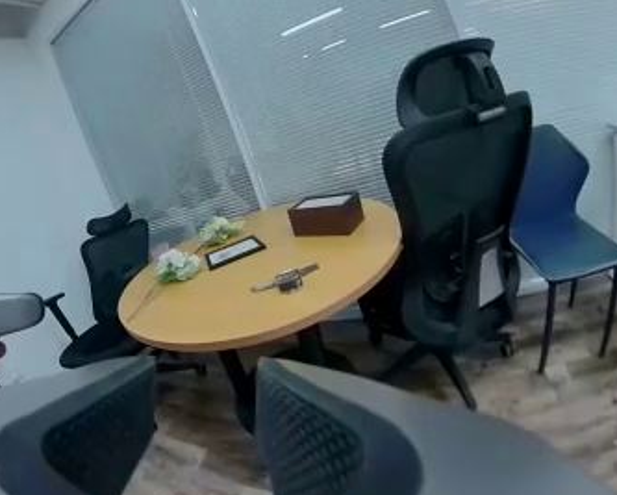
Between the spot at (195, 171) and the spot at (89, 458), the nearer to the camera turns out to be the spot at (89, 458).
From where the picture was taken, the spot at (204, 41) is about 111 centimeters away.
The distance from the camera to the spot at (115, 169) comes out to 150 centimeters.
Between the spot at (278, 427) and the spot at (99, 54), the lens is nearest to the spot at (278, 427).
